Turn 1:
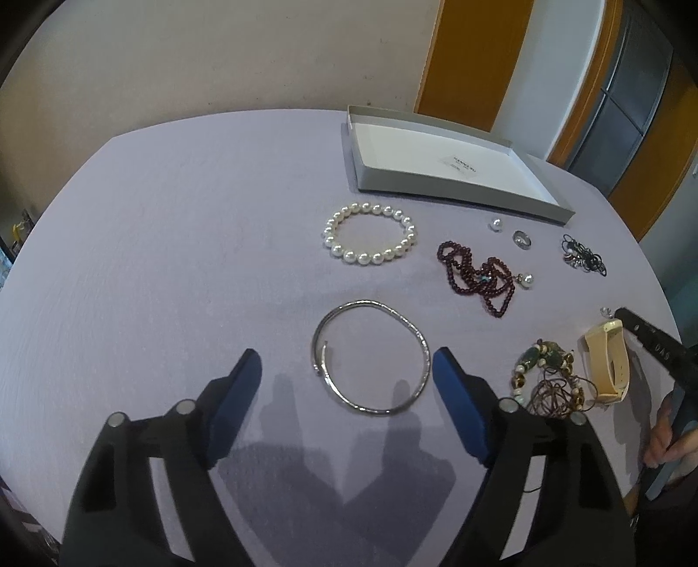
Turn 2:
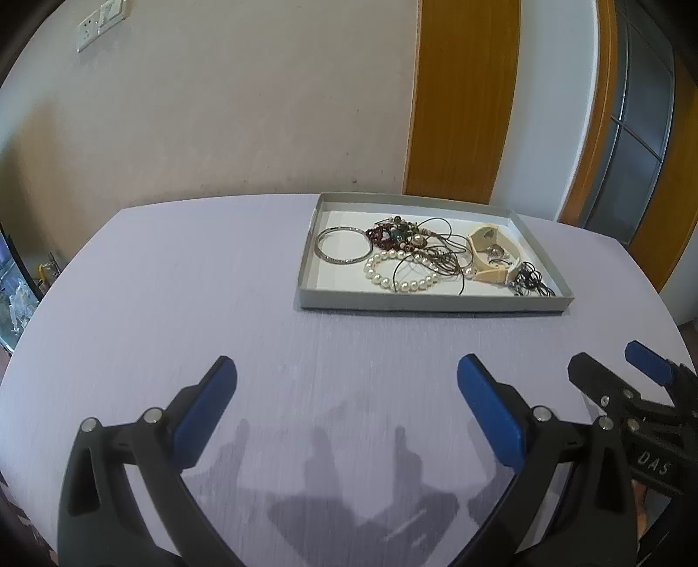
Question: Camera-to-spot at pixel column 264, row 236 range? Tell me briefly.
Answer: Its depth is about 33.0 cm.

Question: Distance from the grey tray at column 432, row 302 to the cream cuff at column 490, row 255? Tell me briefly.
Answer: About 14.8 cm, straight-line.

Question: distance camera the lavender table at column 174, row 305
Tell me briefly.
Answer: About 24.1 cm.

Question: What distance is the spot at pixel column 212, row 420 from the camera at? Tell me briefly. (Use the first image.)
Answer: Looks like 6.5 cm.

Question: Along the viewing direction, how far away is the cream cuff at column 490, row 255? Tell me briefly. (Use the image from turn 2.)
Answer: Approximately 31.1 cm.

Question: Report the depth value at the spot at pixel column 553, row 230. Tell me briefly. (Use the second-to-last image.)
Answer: I'd say 26.6 cm.

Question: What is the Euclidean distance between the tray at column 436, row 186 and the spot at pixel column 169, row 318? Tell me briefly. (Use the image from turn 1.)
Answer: Roughly 25.0 cm.

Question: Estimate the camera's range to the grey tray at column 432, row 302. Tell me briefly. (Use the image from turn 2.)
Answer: It's 22.9 cm away.

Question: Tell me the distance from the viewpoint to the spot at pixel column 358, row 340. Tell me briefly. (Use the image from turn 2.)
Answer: Estimated at 22.2 cm.

